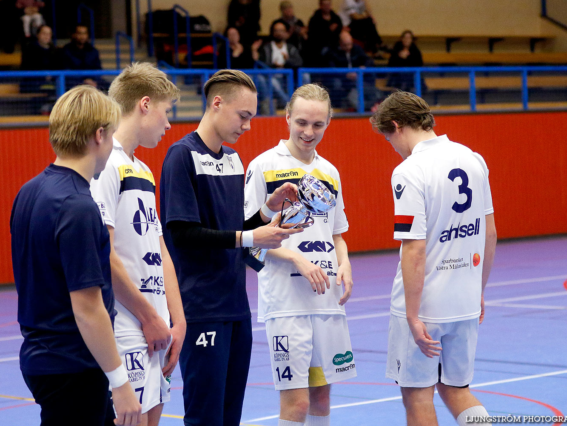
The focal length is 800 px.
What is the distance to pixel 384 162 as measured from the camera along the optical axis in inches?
643

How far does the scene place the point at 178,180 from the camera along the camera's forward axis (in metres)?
3.64

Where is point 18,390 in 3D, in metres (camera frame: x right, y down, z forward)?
(-2.20, 1.48, 6.61)

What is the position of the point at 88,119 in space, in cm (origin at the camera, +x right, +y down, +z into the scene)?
(-66, -32, 270)

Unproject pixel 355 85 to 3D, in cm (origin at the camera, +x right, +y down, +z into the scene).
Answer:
(141, -248, 1561)

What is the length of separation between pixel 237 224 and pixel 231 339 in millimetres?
549

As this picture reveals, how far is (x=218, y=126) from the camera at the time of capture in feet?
12.6

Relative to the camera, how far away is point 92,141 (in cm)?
274

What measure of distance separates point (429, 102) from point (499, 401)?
11.6m

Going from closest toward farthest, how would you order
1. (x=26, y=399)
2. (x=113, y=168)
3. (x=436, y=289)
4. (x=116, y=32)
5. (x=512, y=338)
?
(x=113, y=168) < (x=436, y=289) < (x=26, y=399) < (x=512, y=338) < (x=116, y=32)

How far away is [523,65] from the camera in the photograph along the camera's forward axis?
21477 millimetres

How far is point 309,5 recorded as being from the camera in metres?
20.1

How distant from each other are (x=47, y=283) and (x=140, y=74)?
1.22m

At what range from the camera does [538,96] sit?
17936 millimetres

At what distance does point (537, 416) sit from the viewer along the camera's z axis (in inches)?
207

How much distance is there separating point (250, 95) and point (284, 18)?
1430 cm

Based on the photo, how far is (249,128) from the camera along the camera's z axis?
4025 mm

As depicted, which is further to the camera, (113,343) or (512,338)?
(512,338)

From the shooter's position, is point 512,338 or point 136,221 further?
point 512,338

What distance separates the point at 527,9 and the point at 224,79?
21490 mm

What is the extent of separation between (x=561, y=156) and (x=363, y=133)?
539 cm

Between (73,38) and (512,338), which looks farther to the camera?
(73,38)

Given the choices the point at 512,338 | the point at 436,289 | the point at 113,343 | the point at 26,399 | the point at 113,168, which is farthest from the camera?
the point at 512,338
